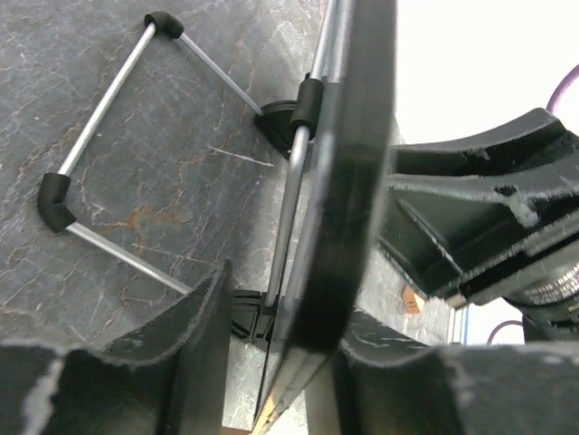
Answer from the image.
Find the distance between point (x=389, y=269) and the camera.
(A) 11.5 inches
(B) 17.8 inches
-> (B)
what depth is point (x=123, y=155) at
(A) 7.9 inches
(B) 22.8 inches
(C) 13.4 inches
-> (A)
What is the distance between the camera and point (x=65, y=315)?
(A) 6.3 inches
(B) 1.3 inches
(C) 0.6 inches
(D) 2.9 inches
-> (A)
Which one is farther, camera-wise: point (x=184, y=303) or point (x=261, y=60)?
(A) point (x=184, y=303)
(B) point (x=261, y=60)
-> (B)
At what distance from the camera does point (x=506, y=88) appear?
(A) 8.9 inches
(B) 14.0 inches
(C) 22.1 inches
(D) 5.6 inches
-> (C)
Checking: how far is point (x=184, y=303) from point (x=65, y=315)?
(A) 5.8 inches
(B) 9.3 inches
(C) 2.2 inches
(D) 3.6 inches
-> (D)
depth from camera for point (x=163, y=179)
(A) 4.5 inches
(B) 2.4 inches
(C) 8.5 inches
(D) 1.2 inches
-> (C)
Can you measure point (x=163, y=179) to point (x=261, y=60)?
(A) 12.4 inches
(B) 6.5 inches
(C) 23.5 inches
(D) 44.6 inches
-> (B)
